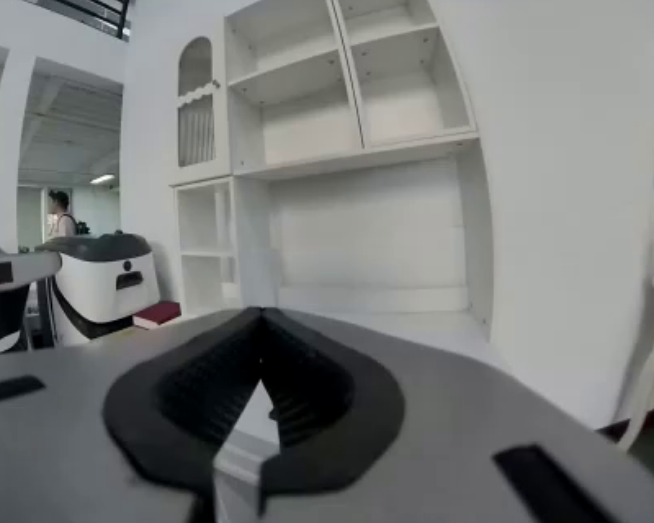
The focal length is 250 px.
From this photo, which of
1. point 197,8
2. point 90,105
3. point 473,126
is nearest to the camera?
point 473,126

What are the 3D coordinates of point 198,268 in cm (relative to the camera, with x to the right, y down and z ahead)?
(-50.9, 4.9, 92.2)

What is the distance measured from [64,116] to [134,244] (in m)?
2.562

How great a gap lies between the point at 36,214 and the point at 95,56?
376.4 centimetres

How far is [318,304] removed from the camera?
0.971 m

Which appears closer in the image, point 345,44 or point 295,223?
point 345,44

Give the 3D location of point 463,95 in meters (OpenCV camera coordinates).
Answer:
(0.373, -0.389, 0.521)

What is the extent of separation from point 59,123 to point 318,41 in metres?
3.465

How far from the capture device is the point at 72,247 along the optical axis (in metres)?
0.830

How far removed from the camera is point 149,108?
1206 millimetres

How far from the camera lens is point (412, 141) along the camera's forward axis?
575mm

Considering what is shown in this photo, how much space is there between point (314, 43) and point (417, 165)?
2.100 ft

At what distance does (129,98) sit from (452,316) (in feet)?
8.157

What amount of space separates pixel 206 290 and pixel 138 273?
0.495 m

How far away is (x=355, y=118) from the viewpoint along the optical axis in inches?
23.26

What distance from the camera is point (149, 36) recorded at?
110.0 cm

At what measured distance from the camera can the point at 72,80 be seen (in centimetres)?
100.7

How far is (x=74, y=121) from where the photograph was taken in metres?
1.674

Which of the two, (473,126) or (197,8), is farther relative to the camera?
(197,8)

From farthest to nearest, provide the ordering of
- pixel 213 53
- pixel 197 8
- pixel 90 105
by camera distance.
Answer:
1. pixel 90 105
2. pixel 197 8
3. pixel 213 53

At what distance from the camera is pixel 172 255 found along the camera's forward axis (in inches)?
51.37

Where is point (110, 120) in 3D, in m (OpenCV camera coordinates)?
(-2.614, -1.609, 1.913)

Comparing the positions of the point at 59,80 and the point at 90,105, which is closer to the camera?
the point at 59,80
